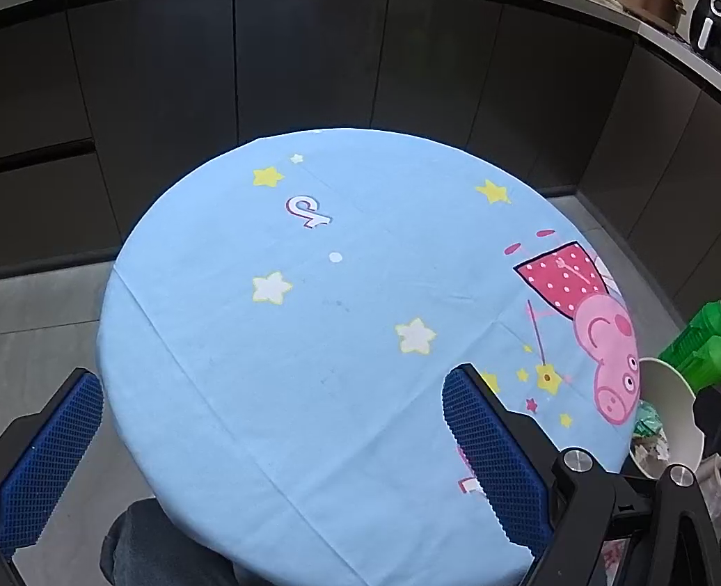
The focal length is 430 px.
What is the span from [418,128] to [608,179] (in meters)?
0.909

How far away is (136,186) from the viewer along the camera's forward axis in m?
0.908

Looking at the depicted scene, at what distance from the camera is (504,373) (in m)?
0.366

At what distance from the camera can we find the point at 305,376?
33.4cm

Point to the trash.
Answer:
(649,429)

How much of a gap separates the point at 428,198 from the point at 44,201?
0.909 metres

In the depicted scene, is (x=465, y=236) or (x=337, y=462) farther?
(x=465, y=236)

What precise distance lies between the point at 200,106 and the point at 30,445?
0.917 metres

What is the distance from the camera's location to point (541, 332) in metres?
0.401

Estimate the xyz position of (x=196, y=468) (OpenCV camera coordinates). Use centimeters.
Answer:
(-10.9, 12.6, 26.8)

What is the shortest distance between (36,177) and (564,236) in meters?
1.065

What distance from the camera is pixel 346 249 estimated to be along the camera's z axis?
0.432 meters

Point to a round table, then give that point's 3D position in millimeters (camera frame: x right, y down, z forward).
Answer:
[287, 346], at (-60, 45, 349)

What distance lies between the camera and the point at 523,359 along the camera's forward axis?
37.8cm

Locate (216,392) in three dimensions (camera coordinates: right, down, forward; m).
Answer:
(-0.107, 0.078, 0.309)

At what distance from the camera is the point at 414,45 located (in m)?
0.896

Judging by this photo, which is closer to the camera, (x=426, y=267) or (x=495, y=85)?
(x=426, y=267)

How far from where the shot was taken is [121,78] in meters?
0.692

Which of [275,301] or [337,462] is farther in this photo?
[275,301]
